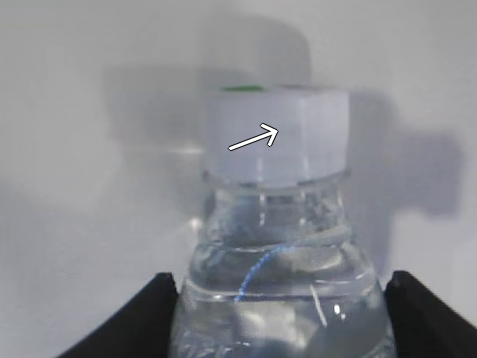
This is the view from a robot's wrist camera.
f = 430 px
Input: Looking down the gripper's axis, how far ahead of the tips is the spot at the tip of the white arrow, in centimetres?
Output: About 1.1 centimetres, forward only.
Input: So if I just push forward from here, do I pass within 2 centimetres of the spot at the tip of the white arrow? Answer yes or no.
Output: no
